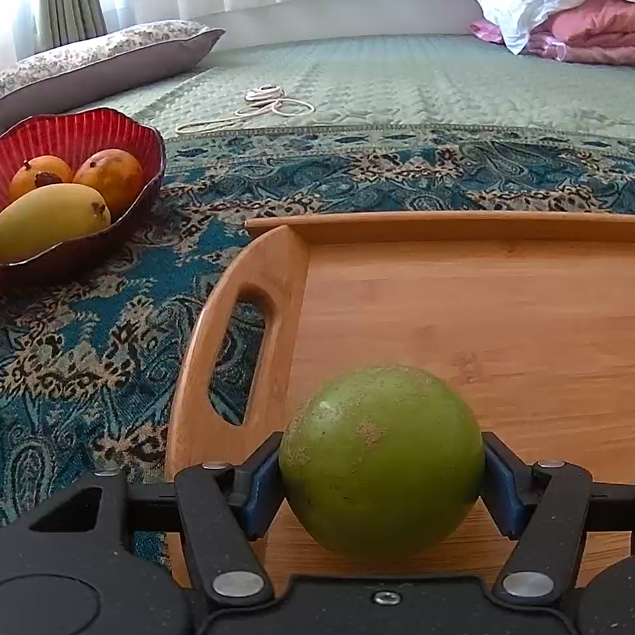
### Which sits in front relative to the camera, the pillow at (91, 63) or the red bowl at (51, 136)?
The red bowl.

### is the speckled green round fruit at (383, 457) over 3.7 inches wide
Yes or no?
No.

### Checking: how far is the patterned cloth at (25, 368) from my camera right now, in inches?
9.3 inches.

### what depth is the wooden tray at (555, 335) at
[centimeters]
24.1 centimeters.

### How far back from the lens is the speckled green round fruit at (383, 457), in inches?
4.4 inches.

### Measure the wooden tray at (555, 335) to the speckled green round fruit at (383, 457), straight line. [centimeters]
15.7 centimeters.

